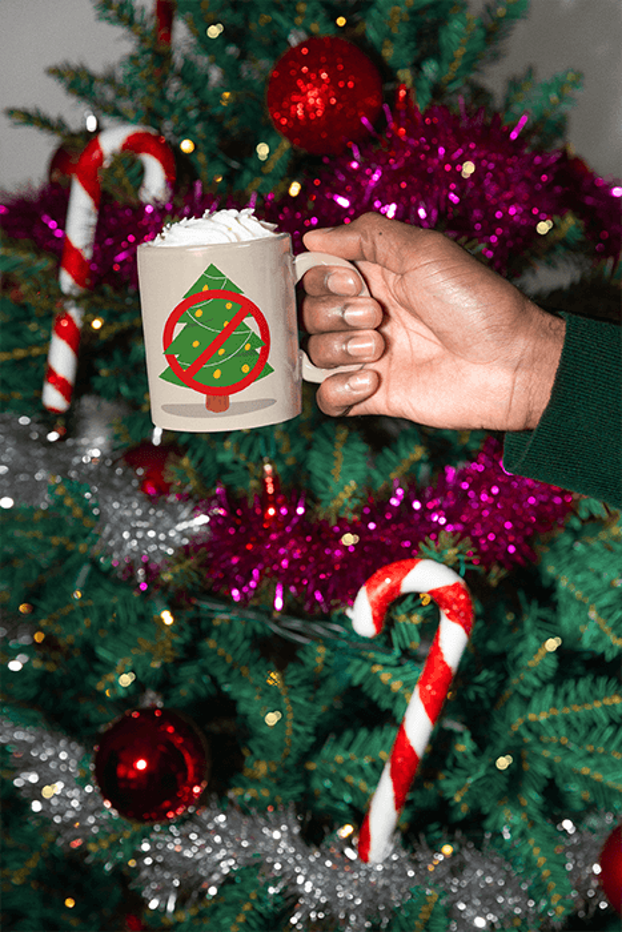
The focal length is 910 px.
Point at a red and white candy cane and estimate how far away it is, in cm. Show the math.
Location: (425, 687)
Opposite edges: (380, 860), (430, 559)
Apparent size = √((430 − 380)² + (860 − 559)²) = 305 px
Physical size ≈ 19.9 cm
Distance = focal length × physical size ÷ apparent size = 910 × 19.9 ÷ 305 = 59.4 cm
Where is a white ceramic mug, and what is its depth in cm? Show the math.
Location: (224, 332)
Opposite edges: (221, 428), (227, 244)
Apparent size = √((227 − 221)² + (428 − 244)²) = 184 px
Physical size ≈ 9.7 cm
Distance = focal length × physical size ÷ apparent size = 910 × 9.7 ÷ 184 = 48.0 cm
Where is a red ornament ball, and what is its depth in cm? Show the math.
Location: (324, 95)
Opposite edges: (296, 145), (352, 44)
Apparent size = √((352 − 296)² + (145 − 44)²) = 115 px
Physical size ≈ 7.3 cm
Distance = focal length × physical size ÷ apparent size = 910 × 7.3 ÷ 115 = 57.8 cm
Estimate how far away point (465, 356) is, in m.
0.60
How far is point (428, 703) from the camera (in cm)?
59.4
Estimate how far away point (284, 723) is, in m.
0.64
